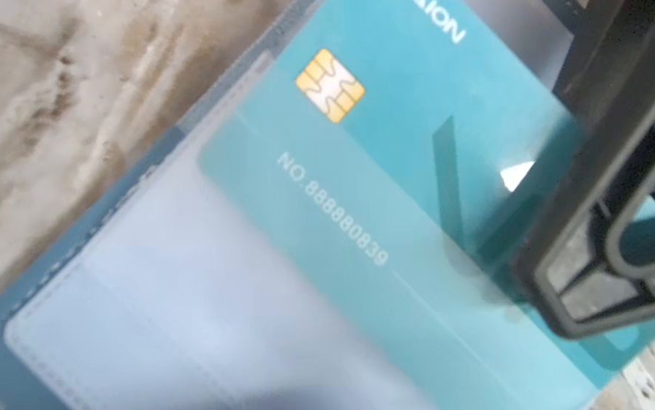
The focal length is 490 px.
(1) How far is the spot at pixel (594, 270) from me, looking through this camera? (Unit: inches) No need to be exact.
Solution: roughly 3 in
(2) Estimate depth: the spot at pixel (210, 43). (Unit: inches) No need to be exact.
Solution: roughly 5 in
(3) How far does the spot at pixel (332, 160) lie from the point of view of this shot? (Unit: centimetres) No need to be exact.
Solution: roughly 9 cm
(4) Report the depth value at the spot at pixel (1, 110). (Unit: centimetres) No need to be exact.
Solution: roughly 10 cm
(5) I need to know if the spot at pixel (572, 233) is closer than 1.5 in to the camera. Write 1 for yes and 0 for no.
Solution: 0
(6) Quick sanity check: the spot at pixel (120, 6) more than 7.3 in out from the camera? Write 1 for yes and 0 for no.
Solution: 0
